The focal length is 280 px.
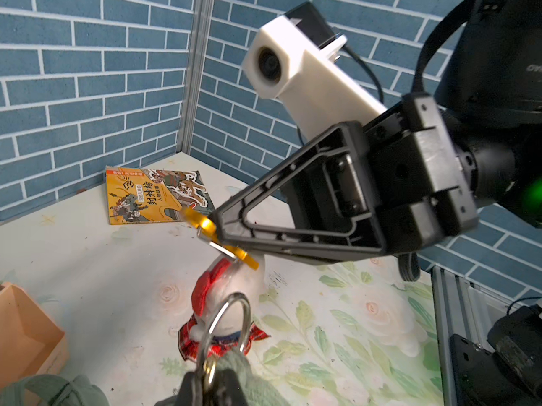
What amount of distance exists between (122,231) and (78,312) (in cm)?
16.7

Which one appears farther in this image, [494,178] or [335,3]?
[335,3]

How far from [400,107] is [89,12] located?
1.752 ft

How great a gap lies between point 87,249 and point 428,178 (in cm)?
46.9

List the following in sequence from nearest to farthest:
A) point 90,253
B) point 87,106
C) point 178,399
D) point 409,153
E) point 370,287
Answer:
point 178,399 → point 409,153 → point 90,253 → point 87,106 → point 370,287

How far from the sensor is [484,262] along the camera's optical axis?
70.4 centimetres

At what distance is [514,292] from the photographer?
0.708 metres

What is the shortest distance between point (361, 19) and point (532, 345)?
22.03 inches

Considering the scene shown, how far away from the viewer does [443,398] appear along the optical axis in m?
0.457

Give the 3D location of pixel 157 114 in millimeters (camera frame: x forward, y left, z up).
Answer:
(693, 299, 215)

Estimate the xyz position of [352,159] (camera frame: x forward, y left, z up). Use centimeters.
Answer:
(15.2, -3.8, 2.0)

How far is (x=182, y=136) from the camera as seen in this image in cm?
81.0

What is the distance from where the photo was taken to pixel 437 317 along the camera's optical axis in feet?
1.966

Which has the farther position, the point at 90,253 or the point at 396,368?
the point at 396,368

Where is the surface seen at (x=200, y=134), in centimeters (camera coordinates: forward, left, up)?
(81.5, 21.5, 18.8)

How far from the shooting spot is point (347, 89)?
170 mm

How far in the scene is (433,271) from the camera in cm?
72.1

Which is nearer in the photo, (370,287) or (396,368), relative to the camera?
(396,368)

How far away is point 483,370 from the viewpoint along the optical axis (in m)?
0.467

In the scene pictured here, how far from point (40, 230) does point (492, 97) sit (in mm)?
565

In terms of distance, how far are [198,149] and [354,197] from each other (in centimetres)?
74.6

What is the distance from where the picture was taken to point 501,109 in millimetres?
187

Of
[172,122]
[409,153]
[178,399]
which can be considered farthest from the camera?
[172,122]
